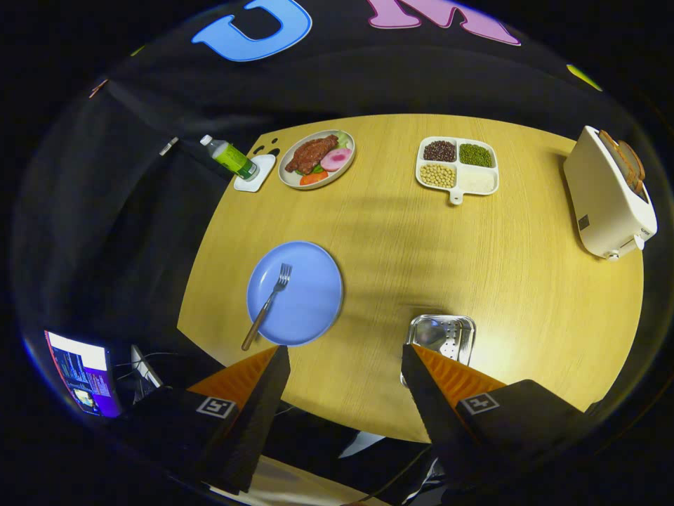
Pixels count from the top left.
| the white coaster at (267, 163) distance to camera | 23.4 inches |
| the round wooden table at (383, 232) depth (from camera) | 15.1 inches |
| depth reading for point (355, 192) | 17.3 inches |
